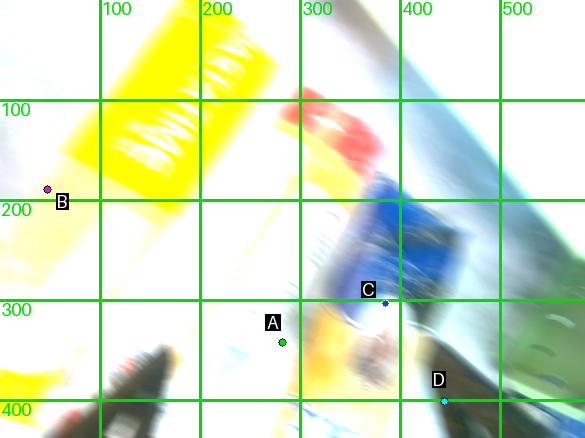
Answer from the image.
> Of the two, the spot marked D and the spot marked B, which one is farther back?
spot marked B
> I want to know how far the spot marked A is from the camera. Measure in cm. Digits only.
18
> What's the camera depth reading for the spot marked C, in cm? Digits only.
16
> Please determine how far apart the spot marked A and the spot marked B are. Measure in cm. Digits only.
17
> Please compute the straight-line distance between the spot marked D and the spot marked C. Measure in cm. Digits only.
8
